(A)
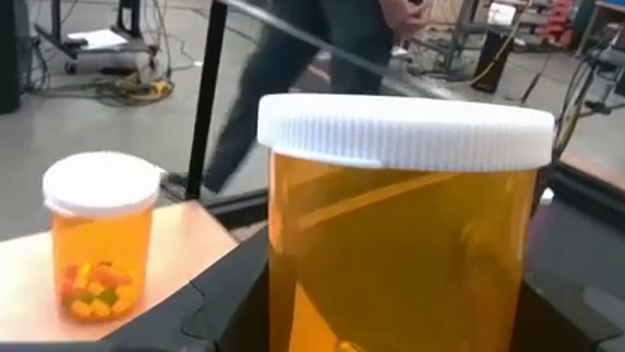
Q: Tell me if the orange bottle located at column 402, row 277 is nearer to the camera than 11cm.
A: Yes
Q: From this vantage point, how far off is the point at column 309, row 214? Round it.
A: 8cm
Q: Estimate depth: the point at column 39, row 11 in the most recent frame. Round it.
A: 309cm
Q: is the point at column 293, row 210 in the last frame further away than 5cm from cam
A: Yes
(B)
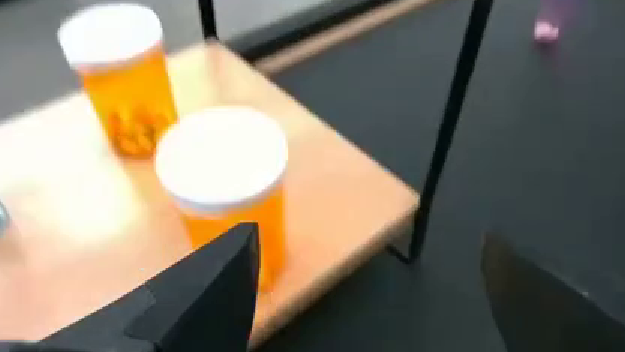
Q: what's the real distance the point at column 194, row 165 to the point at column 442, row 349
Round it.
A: 15cm
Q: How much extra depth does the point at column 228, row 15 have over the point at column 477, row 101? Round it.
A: 172cm
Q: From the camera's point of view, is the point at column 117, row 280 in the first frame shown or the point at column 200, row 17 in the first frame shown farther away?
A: The point at column 200, row 17 in the first frame shown
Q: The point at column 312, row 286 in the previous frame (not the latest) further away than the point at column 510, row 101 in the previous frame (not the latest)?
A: No
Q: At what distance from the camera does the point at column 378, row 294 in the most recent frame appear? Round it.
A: 26cm
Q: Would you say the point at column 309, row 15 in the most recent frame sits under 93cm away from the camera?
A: Yes
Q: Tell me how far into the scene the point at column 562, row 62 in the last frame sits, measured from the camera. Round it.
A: 40cm
